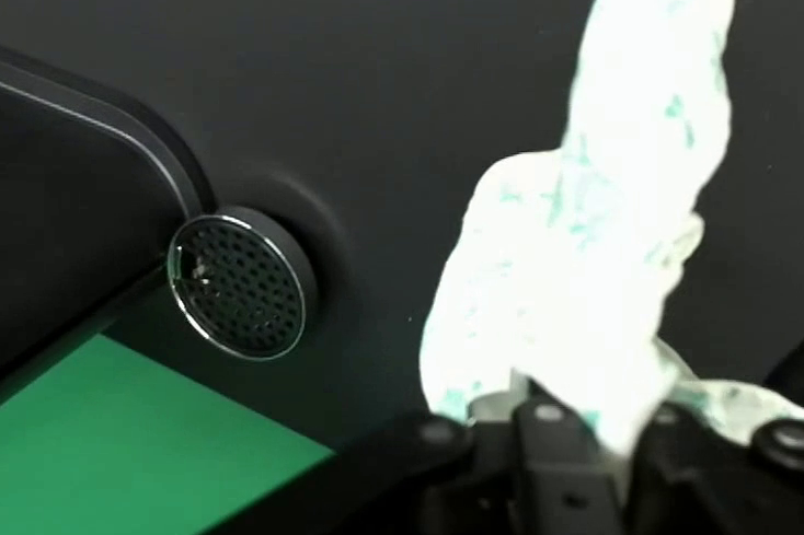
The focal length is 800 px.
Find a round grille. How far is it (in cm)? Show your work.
Position in the image: (239, 264)
Endpoints: (199, 217), (288, 350)
Size in the image = √((288 − 199)² + (350 − 217)²) = 160 px
Real size ≈ 8.8 cm
Depth = focal length × real size / size in the image = 800 × 8.8 / 160 = 44.0 cm
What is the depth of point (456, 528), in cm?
12.3
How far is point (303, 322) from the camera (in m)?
0.44
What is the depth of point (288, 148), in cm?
42.7
